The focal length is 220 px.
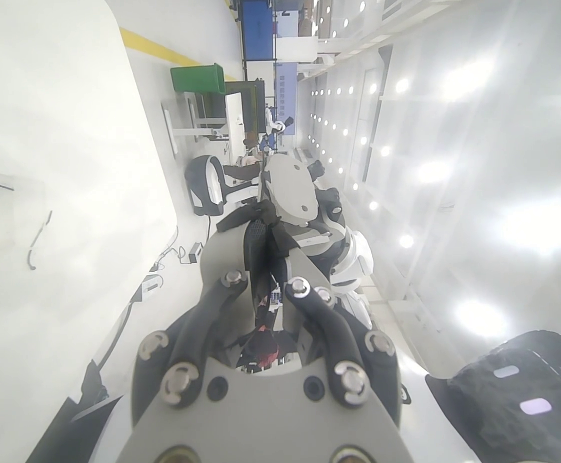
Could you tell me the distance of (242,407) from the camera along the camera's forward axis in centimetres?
5.8

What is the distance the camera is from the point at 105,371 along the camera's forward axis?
128.2 centimetres

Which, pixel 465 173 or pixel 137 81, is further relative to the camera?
pixel 465 173

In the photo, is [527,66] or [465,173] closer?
[527,66]

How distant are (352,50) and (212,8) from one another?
4.00m

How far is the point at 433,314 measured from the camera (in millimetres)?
4677

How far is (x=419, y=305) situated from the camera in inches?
194.43

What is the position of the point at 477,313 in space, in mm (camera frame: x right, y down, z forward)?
(3304, 1384, 3933)

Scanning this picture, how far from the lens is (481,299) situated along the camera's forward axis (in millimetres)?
3868

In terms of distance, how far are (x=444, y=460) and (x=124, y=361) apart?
175.1 cm

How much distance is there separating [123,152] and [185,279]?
2034mm

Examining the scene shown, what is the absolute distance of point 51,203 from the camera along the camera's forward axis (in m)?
0.34

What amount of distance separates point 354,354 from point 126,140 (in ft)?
2.17

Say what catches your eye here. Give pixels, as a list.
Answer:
- zip tie [37,235]

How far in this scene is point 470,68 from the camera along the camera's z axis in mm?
3805

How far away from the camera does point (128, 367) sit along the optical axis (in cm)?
144.9

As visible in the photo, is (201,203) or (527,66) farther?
(527,66)

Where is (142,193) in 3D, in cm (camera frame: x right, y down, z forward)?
(-37.4, -10.1, 58.4)
